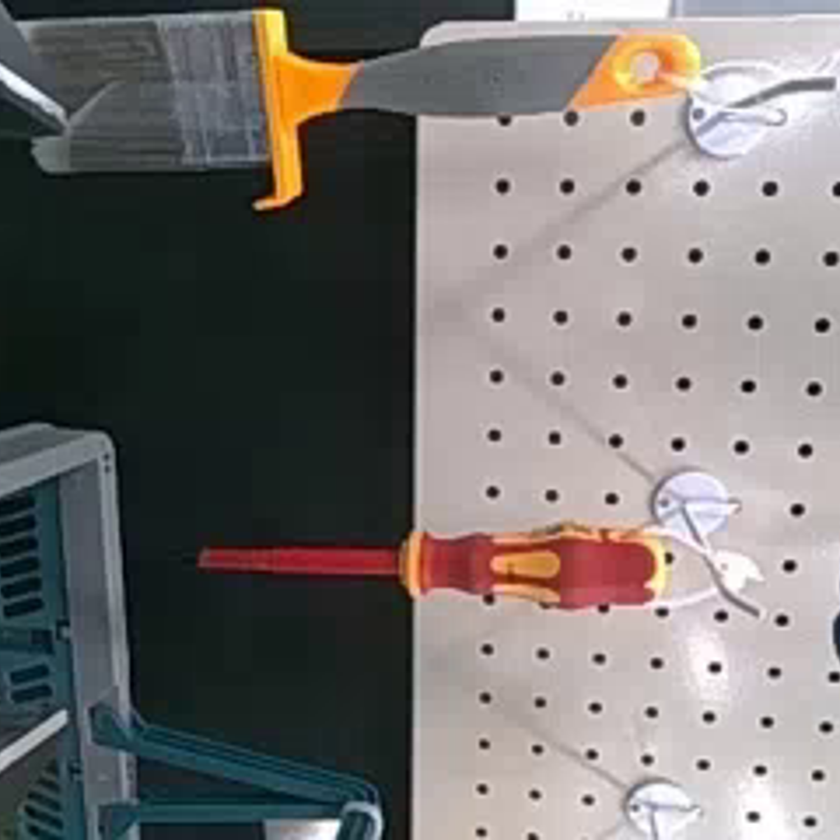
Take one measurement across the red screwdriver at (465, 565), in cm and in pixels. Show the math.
Actual span ≈ 18.3 cm
Endpoints: (201, 565), (666, 565)
Span in the image = 666 - 201 = 465 px
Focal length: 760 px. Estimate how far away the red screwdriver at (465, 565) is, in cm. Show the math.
Distance = focal length · actual span / span in the image = 760 · 18.3 / 465 = 29.9 cm
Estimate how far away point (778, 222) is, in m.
0.328
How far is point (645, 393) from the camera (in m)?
0.353
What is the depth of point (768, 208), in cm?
32.8
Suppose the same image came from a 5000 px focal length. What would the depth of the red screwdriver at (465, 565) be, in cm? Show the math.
Distance = focal length · actual span / span in the image = 5000 · 18.3 / 465 = 196.8 cm
